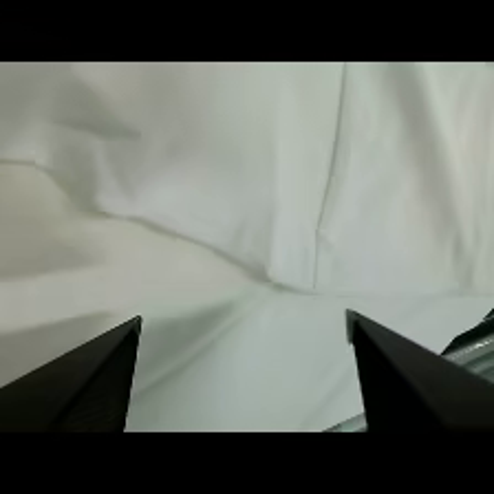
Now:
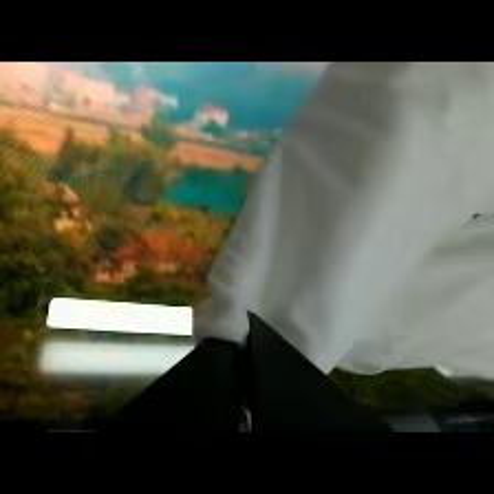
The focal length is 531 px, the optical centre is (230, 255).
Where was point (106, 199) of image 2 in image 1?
out of view
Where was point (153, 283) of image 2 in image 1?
out of view
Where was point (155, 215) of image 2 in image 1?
out of view
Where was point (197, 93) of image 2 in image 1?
out of view
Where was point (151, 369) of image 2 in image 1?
out of view
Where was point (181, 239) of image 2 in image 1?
out of view
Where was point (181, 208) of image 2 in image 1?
out of view
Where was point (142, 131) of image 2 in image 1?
out of view
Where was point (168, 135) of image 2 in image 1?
out of view
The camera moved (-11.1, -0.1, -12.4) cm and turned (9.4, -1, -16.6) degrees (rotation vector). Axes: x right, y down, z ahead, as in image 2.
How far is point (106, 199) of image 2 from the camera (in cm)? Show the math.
In image 1: out of view, so can't triangulate
Depth by eye ~ 22.9 cm
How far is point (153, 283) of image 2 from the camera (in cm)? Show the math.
In image 1: out of view, so can't triangulate
Depth by eye ~ 25.4 cm
